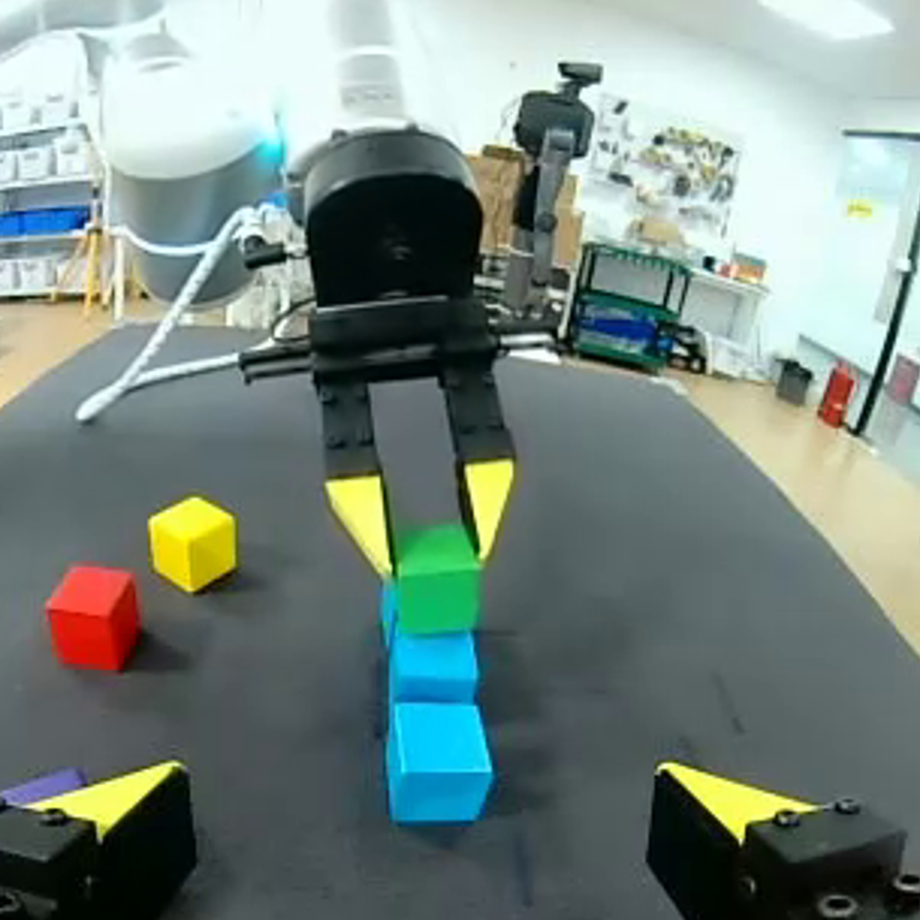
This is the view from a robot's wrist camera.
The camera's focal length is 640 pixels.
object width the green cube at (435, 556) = 3 centimeters
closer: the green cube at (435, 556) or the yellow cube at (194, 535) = the green cube
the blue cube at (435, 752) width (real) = 3 centimeters
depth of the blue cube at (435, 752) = 20 centimeters
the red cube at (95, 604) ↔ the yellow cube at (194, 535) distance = 6 centimeters
